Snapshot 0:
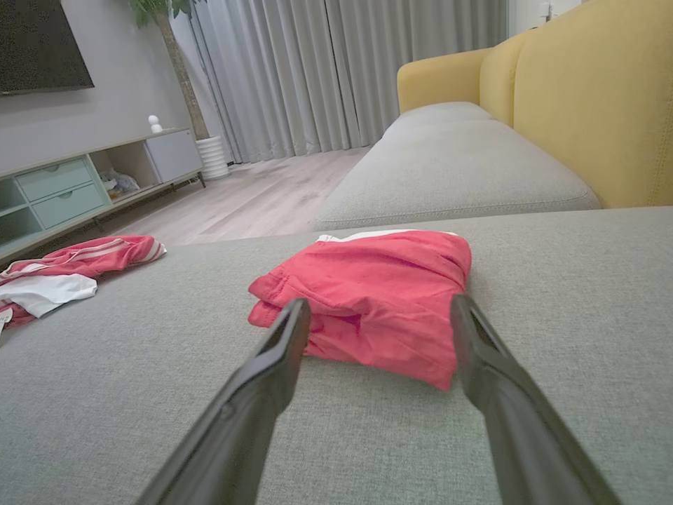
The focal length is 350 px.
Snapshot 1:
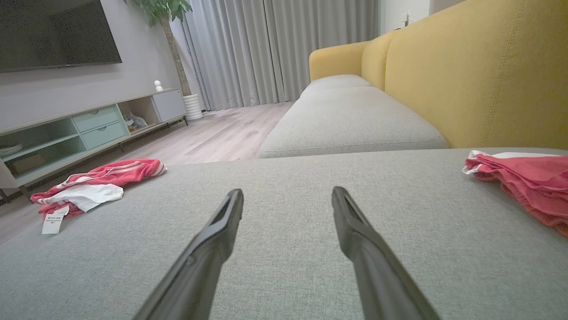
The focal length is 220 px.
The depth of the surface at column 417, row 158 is 383 mm.
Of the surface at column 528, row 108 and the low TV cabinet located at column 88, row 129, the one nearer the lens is the surface at column 528, row 108.
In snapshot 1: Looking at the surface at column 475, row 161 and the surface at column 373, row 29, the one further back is the surface at column 373, row 29.
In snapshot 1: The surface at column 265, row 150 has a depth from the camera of 684 mm.
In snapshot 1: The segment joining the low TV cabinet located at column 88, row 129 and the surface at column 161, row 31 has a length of 2033 mm.
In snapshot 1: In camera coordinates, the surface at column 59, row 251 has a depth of 302 mm.
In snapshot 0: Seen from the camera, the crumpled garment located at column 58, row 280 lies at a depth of 463 mm.
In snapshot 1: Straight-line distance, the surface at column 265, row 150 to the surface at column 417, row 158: 423 mm.
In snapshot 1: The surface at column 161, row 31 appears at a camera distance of 3010 mm.
